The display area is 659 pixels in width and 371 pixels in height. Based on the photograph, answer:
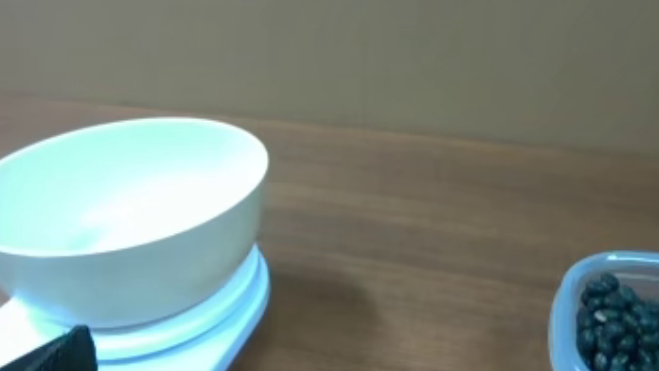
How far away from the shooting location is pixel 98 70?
0.769 metres

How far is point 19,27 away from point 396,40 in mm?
483

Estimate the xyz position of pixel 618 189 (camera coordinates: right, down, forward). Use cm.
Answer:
(25.3, 0.4, 51.2)

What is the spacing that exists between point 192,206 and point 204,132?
0.164 feet

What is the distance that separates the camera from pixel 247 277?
14.81 inches

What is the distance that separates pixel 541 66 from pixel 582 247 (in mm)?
204

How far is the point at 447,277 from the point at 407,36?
0.917ft

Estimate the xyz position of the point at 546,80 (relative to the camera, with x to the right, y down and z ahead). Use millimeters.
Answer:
(212, -103, 573)

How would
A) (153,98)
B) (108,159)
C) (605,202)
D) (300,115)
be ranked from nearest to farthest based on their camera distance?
1. (108,159)
2. (605,202)
3. (300,115)
4. (153,98)

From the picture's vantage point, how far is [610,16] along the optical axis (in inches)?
20.58

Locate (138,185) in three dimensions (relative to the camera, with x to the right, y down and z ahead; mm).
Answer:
(-129, -1, 435)

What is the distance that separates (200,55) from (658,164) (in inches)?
19.66

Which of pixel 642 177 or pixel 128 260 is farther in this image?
pixel 642 177

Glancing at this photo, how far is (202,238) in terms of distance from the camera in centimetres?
31.1

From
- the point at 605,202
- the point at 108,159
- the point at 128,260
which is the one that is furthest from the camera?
the point at 605,202

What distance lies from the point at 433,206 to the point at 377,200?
4.9cm

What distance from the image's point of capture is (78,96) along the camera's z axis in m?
0.801

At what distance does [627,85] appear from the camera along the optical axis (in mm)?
546

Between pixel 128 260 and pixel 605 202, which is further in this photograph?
pixel 605 202

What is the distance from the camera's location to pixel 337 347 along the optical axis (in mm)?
374

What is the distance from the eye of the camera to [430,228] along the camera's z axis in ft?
1.583

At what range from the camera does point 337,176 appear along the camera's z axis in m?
0.572

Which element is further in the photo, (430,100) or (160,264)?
(430,100)
